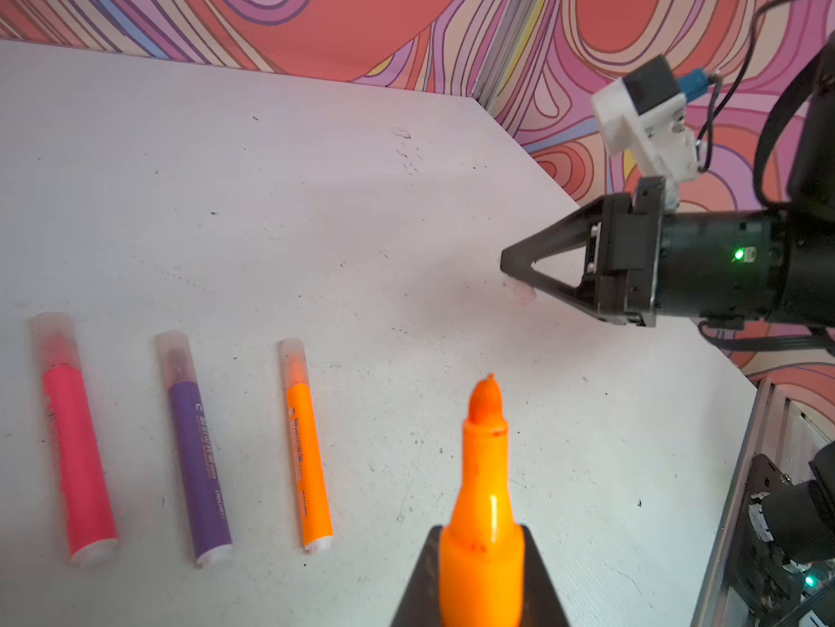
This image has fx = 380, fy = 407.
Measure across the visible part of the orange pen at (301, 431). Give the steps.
Real size ≈ 13.3 cm
Edge pixels: (288, 339), (320, 550)
Apparent size = √((320 - 288)² + (550 - 339)²) = 213 px
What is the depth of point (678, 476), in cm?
38.3
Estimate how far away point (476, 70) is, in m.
0.760
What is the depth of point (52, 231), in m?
0.253
